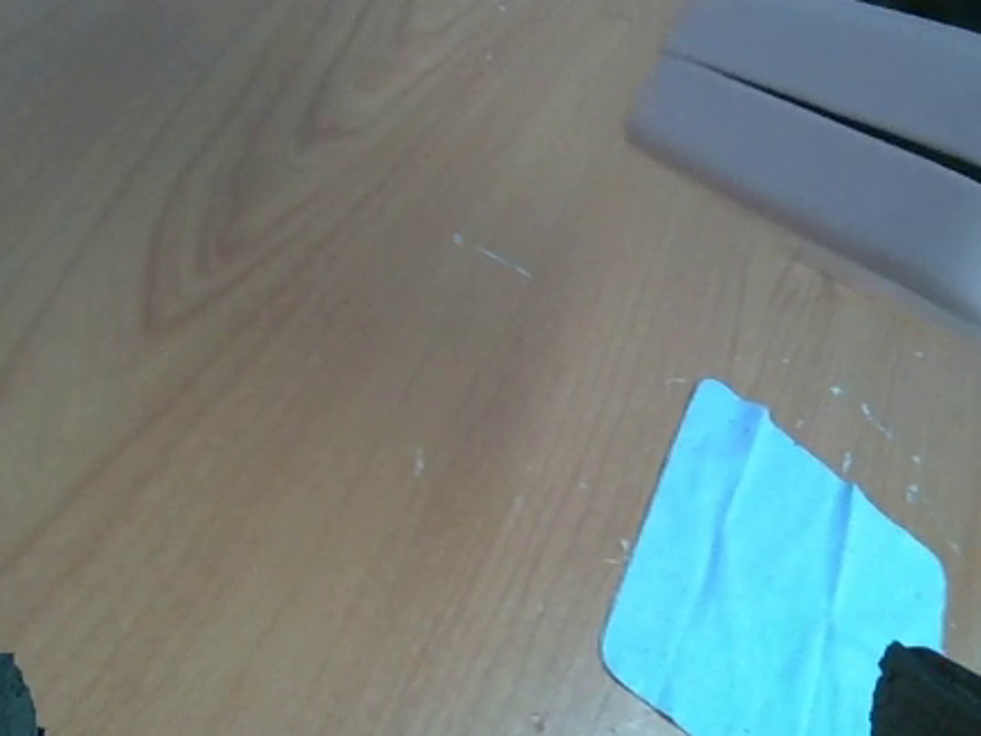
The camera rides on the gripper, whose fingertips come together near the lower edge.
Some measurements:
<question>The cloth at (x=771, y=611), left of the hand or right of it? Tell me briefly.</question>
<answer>The answer is right.</answer>
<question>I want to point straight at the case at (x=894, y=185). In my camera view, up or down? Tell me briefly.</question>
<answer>Go up.</answer>
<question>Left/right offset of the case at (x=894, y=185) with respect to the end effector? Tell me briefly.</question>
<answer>About 2.2 inches to the right, I think.</answer>
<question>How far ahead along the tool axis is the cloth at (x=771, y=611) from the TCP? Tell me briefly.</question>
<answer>7.0 inches in the pointing direction.</answer>
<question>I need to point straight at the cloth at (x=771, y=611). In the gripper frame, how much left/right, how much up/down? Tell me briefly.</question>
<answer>Move 4.5 inches to the right and 5.1 inches down.</answer>
